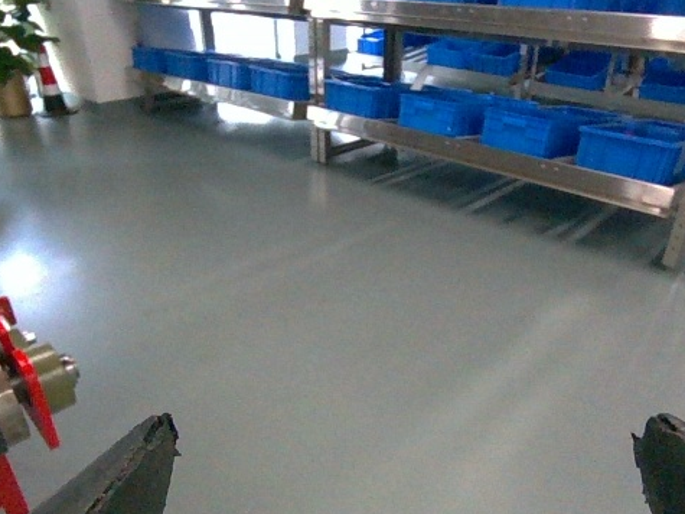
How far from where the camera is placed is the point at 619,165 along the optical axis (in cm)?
218.9

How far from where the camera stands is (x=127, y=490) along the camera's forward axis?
0.079 m

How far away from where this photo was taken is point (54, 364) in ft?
1.682

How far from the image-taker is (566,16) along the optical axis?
7.021 feet

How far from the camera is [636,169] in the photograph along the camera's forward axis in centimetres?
215.1

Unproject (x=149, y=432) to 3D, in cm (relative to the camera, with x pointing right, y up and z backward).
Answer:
(-3.0, -2.8, -9.0)

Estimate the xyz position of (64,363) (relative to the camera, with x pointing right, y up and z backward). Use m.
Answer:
(-0.257, -0.098, -0.531)

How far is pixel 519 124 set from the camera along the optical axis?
2.461 meters

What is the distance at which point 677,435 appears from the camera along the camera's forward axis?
0.089 metres

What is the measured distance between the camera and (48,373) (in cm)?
50.3

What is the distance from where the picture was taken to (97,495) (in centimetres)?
7.4
